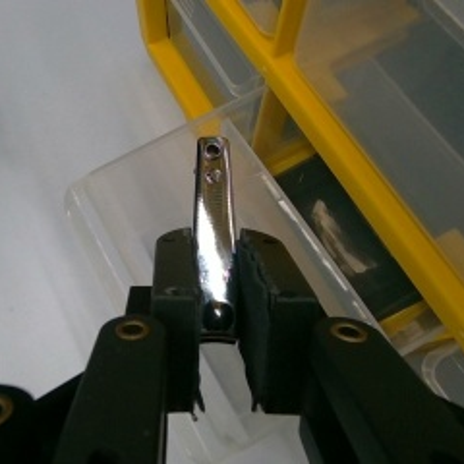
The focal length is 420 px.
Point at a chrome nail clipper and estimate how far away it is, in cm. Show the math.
Pixel: (215, 227)
Edges: (213, 136), (213, 341)
Apparent size = 341 − 136 = 205 px
Physical size ≈ 4.8 cm
Distance = focal length × physical size ÷ apparent size = 420 × 4.8 ÷ 205 = 9.8 cm
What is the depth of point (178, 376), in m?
0.075
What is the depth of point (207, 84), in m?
0.273
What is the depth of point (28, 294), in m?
0.265
